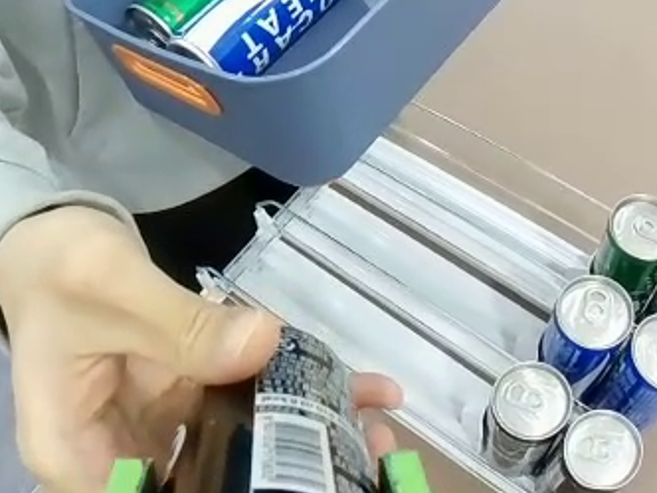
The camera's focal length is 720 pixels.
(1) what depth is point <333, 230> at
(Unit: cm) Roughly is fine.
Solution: 65 cm.
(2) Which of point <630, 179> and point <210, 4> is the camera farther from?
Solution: Point <630, 179>.
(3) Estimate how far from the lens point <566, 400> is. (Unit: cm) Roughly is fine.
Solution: 43 cm.
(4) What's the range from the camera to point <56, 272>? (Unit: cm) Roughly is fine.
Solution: 21 cm.
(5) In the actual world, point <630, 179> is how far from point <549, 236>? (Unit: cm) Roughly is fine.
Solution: 11 cm.
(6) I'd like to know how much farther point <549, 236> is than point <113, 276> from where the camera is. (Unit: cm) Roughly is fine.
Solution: 42 cm.
